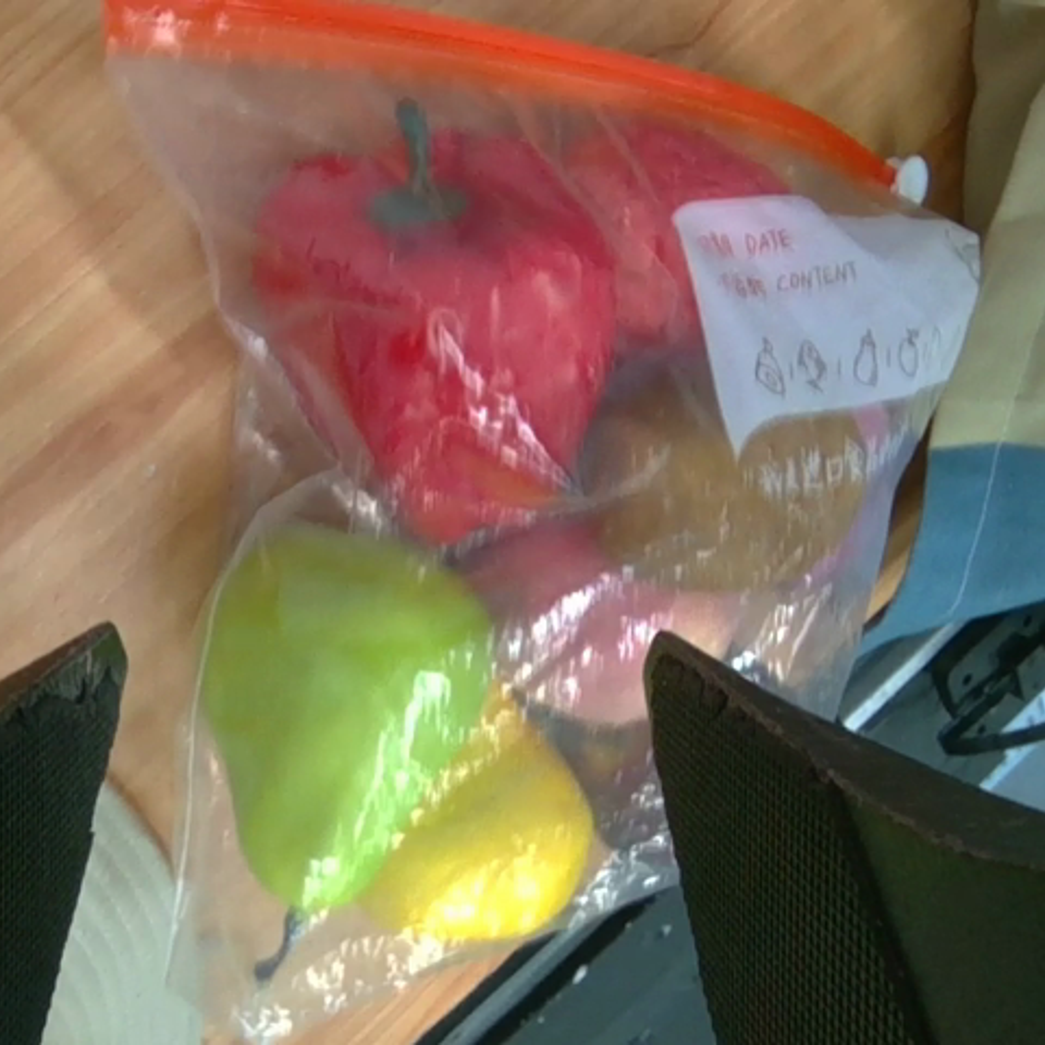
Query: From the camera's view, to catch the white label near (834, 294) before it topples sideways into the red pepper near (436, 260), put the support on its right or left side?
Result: left
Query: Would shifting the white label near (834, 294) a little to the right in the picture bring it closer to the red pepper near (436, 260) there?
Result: no
